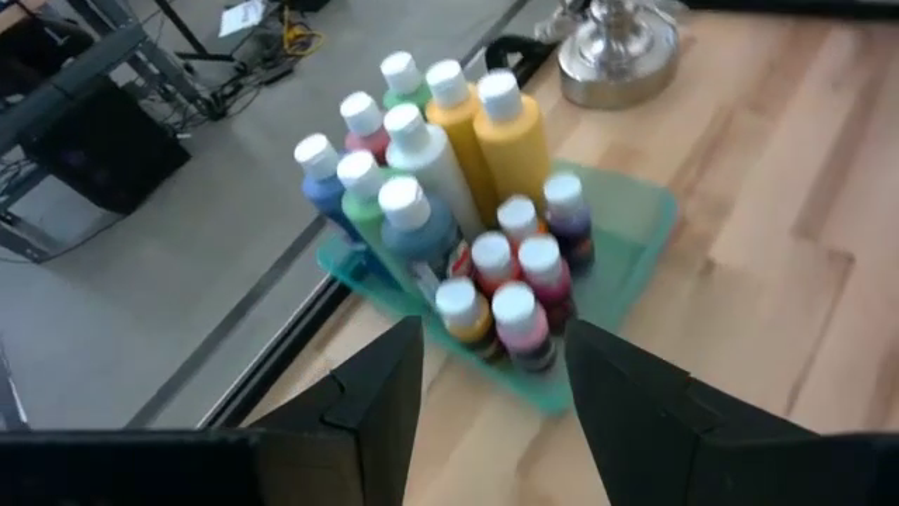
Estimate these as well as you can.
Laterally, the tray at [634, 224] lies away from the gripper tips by 0.150 m to the right.
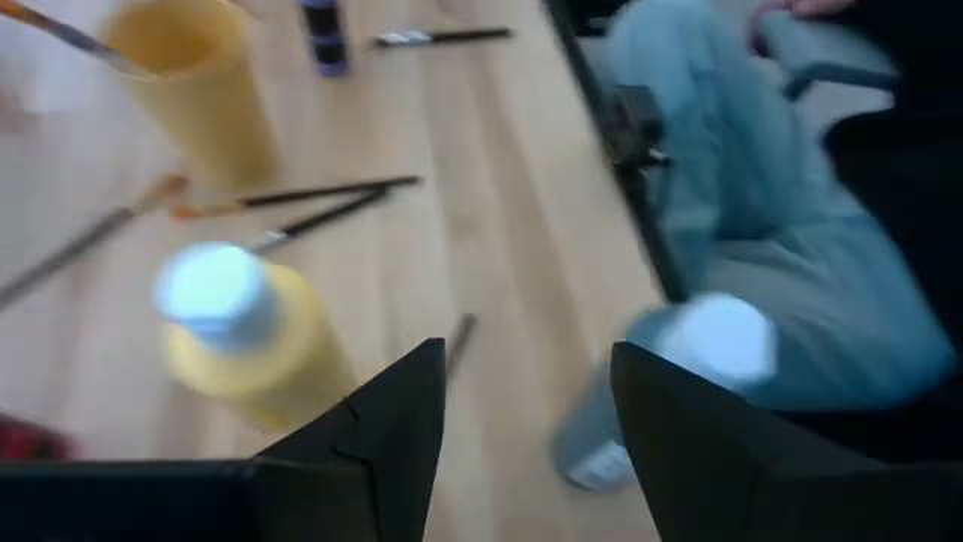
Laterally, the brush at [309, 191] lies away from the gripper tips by 0.140 m to the left.
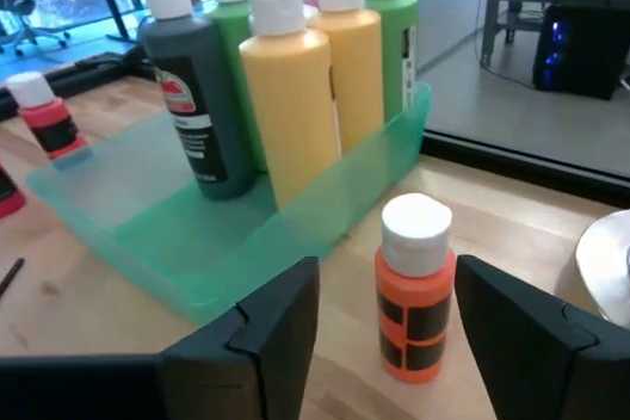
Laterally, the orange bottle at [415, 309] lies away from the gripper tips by 0.012 m to the right.
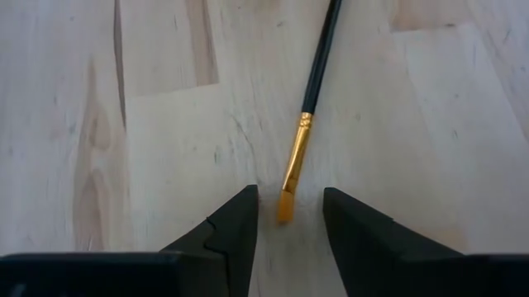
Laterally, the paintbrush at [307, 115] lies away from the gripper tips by 0.007 m to the right.
